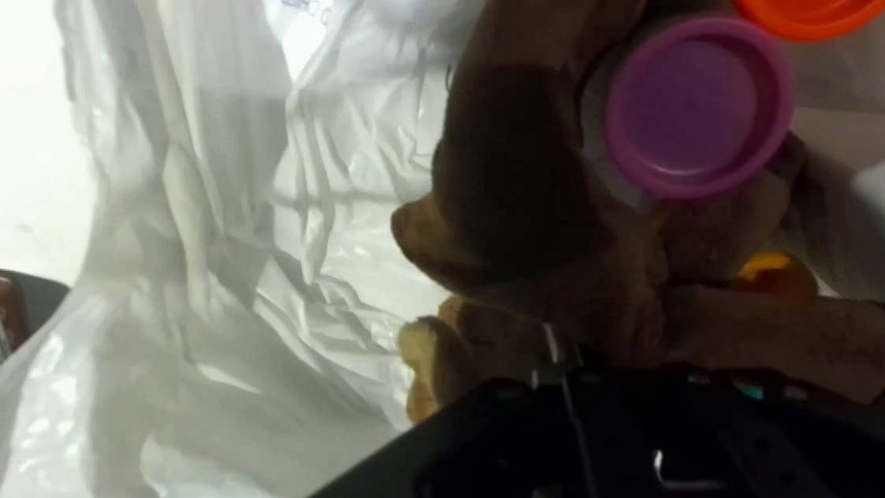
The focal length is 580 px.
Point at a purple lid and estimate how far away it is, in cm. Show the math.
Location: (700, 107)
Endpoints: (604, 129), (790, 85)
Span in the image = √((790 - 604)² + (129 - 85)²) = 191 px
Real span ≈ 5.1 cm
Depth = focal length × real span / span in the image = 580 × 5.1 / 191 = 15.5 cm
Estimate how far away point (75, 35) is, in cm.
18.3
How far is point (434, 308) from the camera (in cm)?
24.7
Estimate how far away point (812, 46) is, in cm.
19.6
